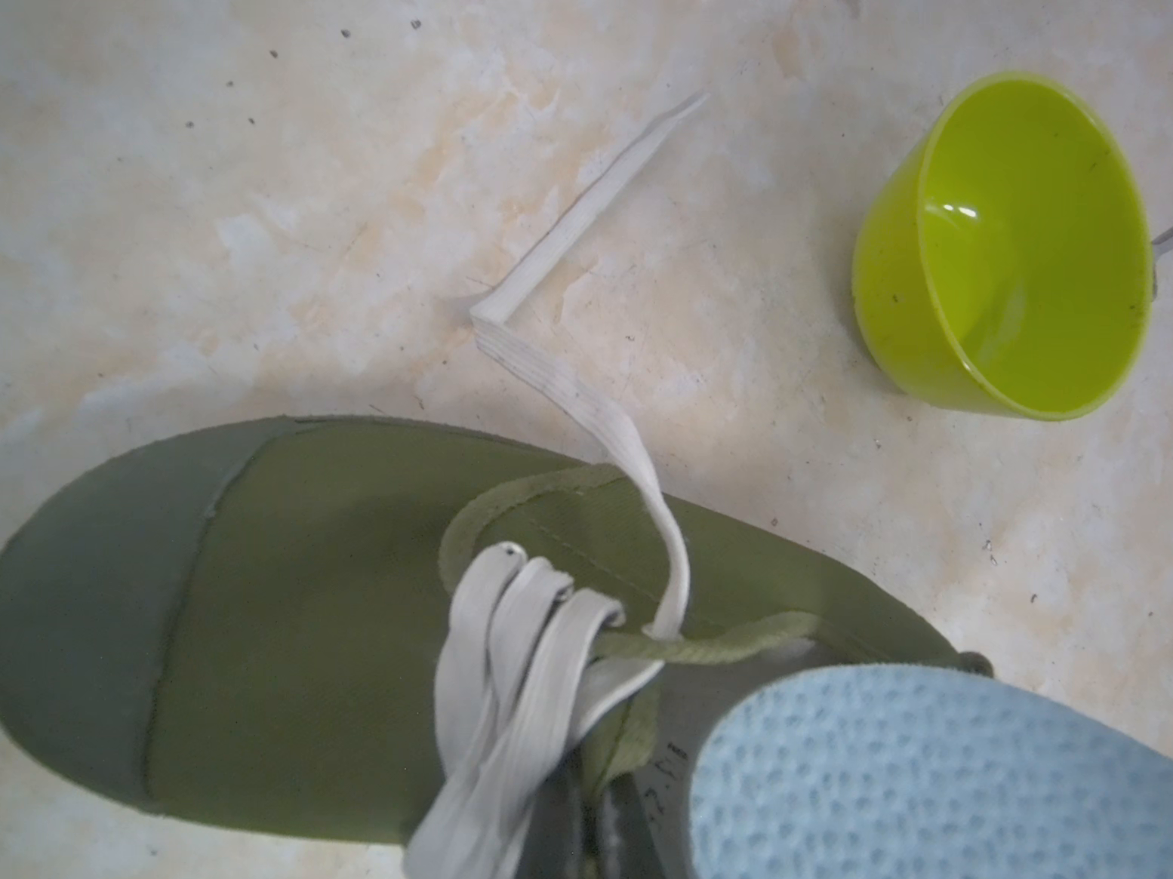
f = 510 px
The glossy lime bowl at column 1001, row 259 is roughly 4.1 inches across.
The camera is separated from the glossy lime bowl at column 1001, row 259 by 8.2 inches.
